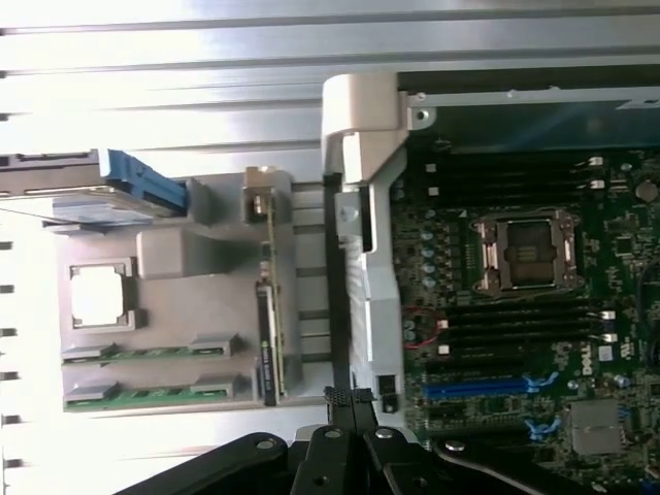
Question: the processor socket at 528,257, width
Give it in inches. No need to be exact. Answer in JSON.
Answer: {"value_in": 3}

